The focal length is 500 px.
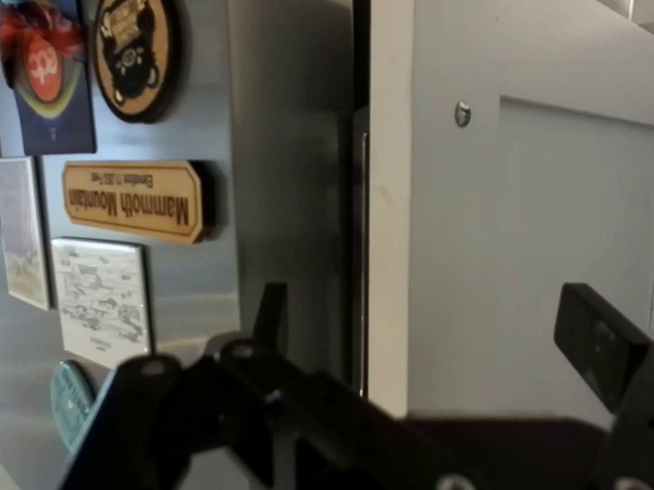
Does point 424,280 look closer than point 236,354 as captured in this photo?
No

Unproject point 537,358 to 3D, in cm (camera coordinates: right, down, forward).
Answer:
(11.2, 6.1, 26.6)

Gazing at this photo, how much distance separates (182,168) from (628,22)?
26.2 centimetres

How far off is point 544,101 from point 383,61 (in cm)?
10.0

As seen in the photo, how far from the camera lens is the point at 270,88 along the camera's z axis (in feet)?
0.620

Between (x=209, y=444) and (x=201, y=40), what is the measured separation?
0.140 meters

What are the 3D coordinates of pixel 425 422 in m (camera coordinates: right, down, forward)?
(0.018, 0.032, 0.090)

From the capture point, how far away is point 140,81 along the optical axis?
201 mm

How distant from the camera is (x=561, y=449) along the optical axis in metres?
0.087

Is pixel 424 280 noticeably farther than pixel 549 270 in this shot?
No

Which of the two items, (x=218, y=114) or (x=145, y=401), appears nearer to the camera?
(x=145, y=401)

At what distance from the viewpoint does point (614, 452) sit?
75mm

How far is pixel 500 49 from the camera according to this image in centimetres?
19.3

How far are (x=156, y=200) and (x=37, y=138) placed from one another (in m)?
0.133

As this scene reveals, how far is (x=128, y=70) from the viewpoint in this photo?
20.6 centimetres

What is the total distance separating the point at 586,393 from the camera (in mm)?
325

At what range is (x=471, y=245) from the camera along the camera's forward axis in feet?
0.650
